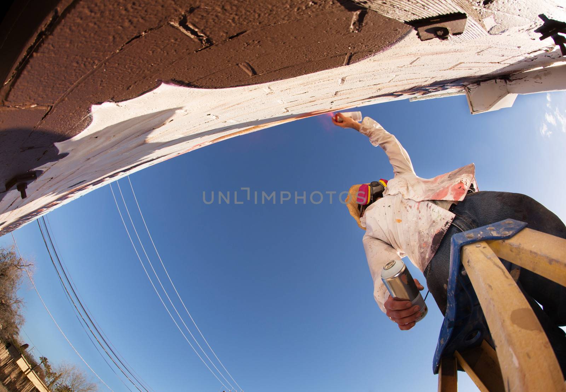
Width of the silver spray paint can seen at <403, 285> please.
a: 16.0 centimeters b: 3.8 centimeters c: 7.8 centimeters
c
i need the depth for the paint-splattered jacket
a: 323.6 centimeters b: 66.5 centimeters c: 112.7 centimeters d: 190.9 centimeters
c
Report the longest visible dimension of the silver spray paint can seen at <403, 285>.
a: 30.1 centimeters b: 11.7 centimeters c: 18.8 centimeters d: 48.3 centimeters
c
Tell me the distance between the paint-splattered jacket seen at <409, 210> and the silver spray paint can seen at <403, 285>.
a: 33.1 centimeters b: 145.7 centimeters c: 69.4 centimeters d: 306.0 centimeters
a
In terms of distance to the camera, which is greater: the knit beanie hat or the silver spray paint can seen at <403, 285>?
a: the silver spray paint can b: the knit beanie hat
b
